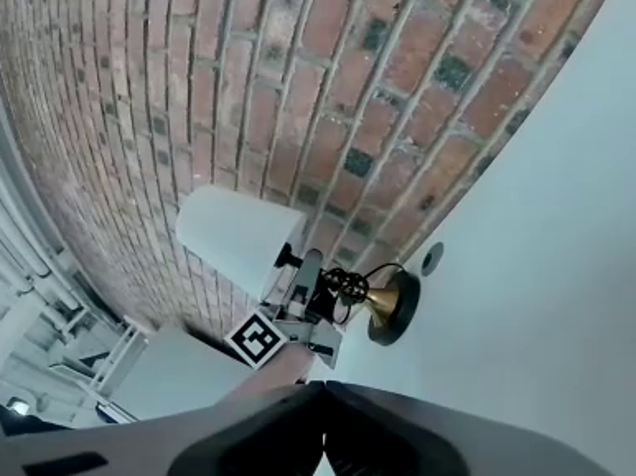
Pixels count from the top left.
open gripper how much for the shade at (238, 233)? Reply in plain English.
To grasp the shade at (238, 233), the gripper must open about 12.0 cm.
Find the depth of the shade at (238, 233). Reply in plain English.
The camera sees the shade at (238, 233) at a depth of 33.5 cm.
